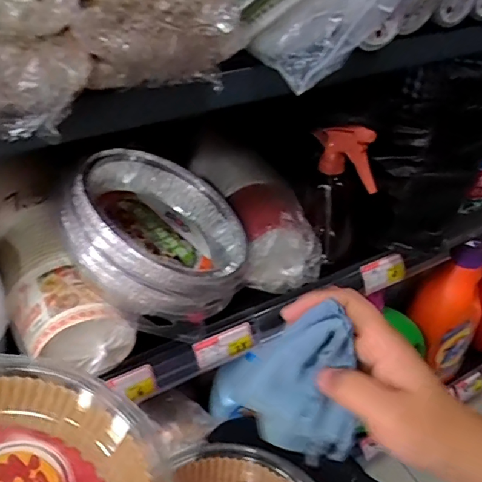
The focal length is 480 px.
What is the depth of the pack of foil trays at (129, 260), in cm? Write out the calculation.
Edge pixels: (63, 232), (245, 233)
True size ≈ 19.1 cm
Size in the image = √((245 − 63)² + (233 − 232)²) = 182 px
Distance from the camera = focal length × true size / size in the image = 480 × 19.1 / 182 = 50.4 cm
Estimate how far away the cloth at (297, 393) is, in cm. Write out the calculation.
Edge pixels: (314, 306), (314, 465)
True size ≈ 10.2 cm
Size in the image = 465 − 306 = 159 px
Distance from the camera = focal length × true size / size in the image = 480 × 10.2 / 159 = 30.8 cm
